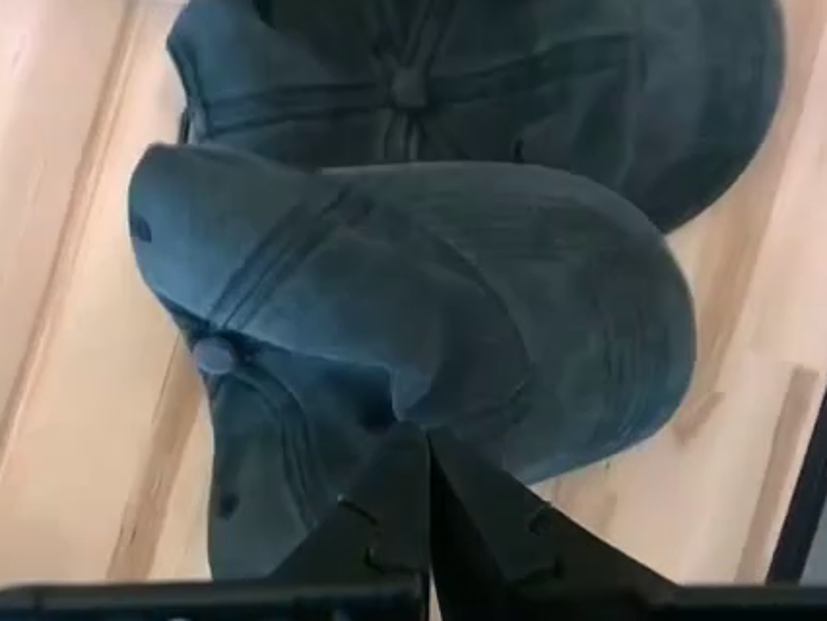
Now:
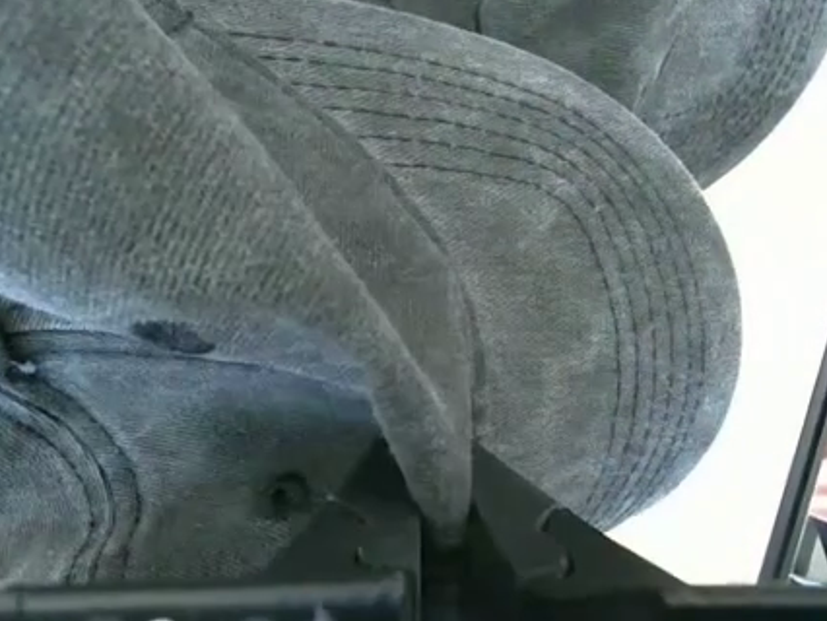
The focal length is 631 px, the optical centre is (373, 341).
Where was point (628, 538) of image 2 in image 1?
[650, 466]
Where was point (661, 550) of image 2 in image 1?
[683, 478]
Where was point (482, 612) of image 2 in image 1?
on the gripper
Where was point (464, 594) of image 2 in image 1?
on the gripper
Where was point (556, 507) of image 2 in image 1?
on the gripper
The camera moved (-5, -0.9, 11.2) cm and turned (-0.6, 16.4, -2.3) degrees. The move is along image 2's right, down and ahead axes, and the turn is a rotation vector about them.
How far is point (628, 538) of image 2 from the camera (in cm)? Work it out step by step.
Match in image 1: (650, 466)
Lens distortion: small
With the camera's turn undone = (650, 466) rotated by (0.6, -16.4, 2.3) degrees = (449, 457)
Parallax in x = 449 - 628 = -179 px
Pixels from centre = 449 - 373 = 76 px
Depth = (focal length * move right - pixels from centre * move ahead) / parallax = (631 * (-5) - 76 * 11.2) / (-179) = (-3155 - 851.2) / (-179) = -4006.2 / (-179) = 22.4 cm
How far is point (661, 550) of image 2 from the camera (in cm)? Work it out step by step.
Match in image 1: (683, 478)
Lens distortion: small
With the camera's turn undone = (683, 478) rotated by (0.6, -16.4, 2.3) degrees = (476, 467)
Parallax in x = 476 - 661 = -185 px
Pixels from centre = 476 - 373 = 103 px
Depth = (focal length * move right - pixels from centre * move ahead) / parallax = (631 * (-5) - 103 * 11.2) / (-185) = (-3155 - 1153.6) / (-185) = -4308.6 / (-185) = 23.3 cm
